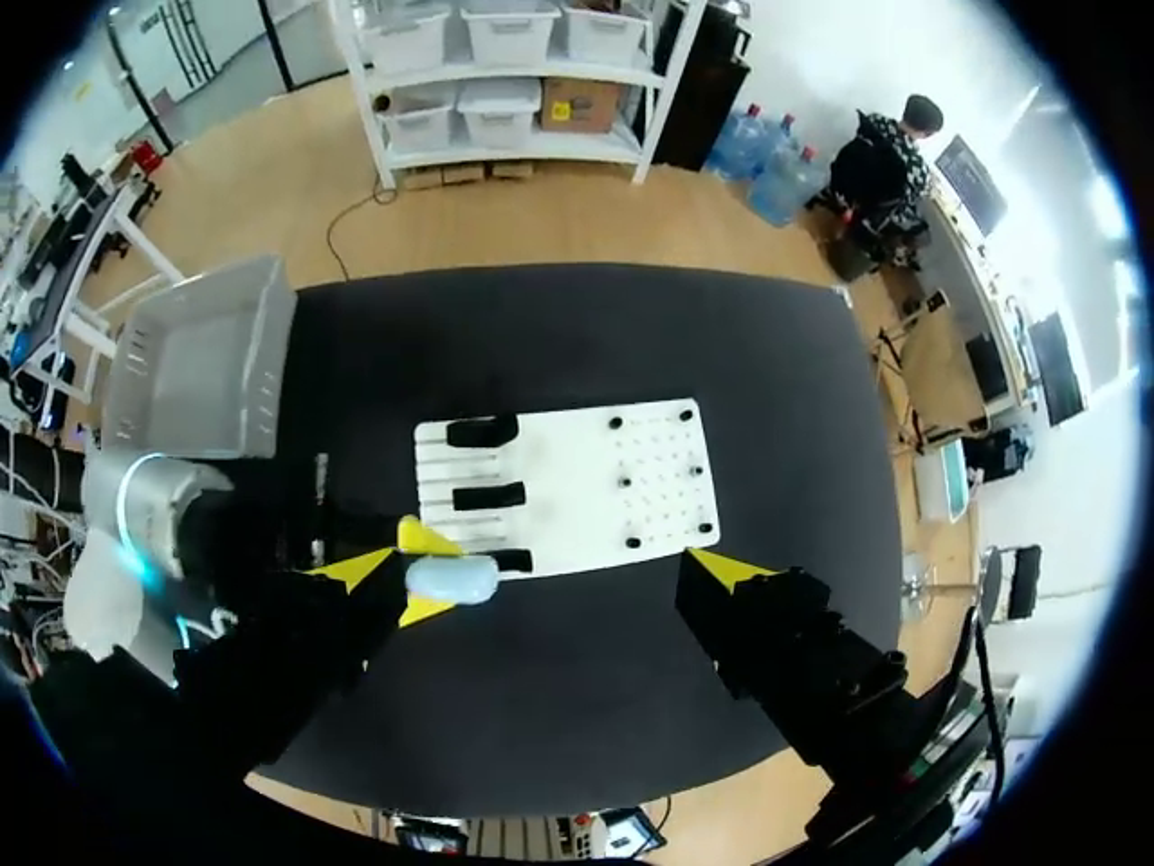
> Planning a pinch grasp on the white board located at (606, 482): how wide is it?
Approx. 15.5 cm
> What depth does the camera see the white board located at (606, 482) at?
Approx. 36.7 cm
